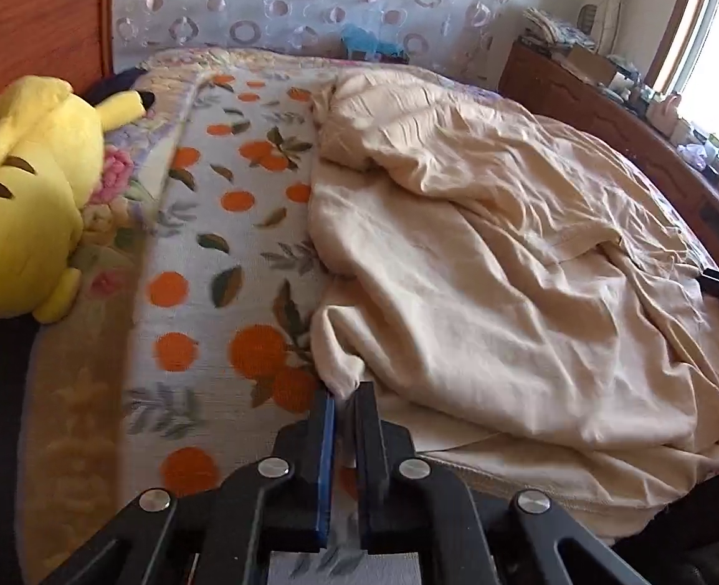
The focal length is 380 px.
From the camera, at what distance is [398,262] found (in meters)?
0.180

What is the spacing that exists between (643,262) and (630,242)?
0.074 feet

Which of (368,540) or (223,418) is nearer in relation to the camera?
(368,540)

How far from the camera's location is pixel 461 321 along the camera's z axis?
16.6cm

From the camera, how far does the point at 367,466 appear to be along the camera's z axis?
0.080 metres

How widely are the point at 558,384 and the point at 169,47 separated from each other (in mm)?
2138

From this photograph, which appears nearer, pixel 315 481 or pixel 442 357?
pixel 315 481

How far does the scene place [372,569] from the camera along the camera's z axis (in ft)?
0.349

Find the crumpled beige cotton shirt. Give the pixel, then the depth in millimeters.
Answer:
(511, 281), 199 millimeters

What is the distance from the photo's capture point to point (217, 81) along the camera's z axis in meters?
0.319

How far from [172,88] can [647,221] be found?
938mm

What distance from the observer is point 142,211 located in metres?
0.488

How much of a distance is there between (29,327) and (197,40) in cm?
181.3

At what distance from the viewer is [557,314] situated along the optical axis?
0.187 metres

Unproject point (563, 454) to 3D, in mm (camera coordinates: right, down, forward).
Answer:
(90, 70, 141)

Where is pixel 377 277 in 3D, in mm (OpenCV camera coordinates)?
(8, -6, 163)

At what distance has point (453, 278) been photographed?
0.187m

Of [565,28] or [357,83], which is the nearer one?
[357,83]
